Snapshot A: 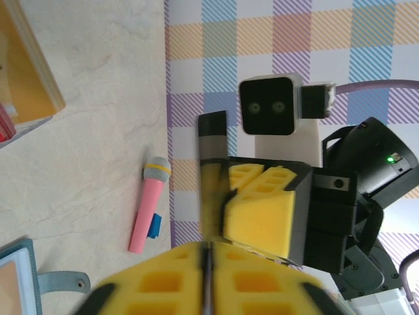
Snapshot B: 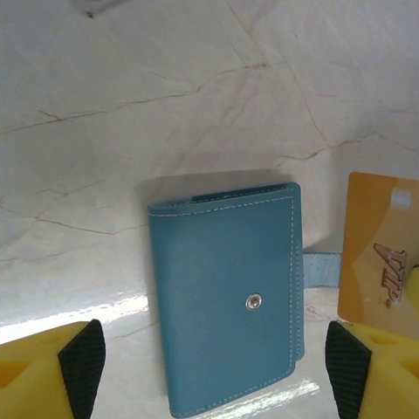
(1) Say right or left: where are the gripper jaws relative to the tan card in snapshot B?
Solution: left
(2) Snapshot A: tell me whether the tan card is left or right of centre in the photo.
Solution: left
